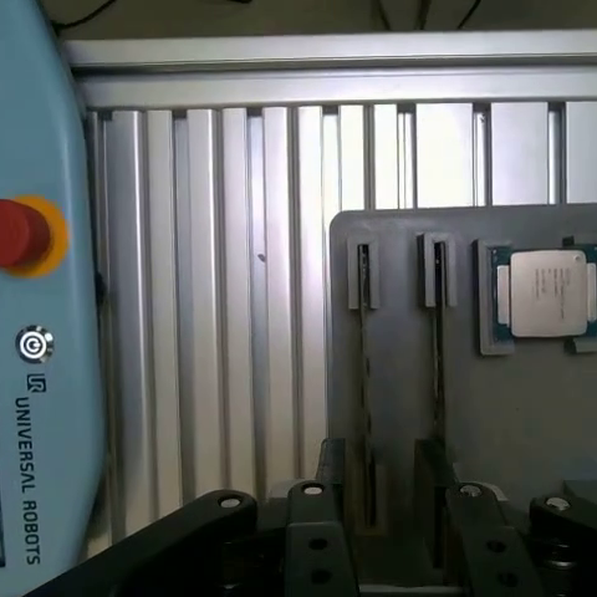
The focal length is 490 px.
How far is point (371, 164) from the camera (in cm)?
26.2
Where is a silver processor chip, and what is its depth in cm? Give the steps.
Pixel: (549, 280)
Edge pixels: (549, 250), (551, 336)
Size in the image = sqrt((551 - 549)^2 + (336 - 250)^2) = 86 px
True size: about 4.2 cm
Depth = focal length * true size / size in the image = 490 * 4.2 / 86 = 23.9 cm
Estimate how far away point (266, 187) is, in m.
0.263
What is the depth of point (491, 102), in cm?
25.9
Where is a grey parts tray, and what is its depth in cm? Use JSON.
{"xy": [546, 413], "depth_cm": 25.3}
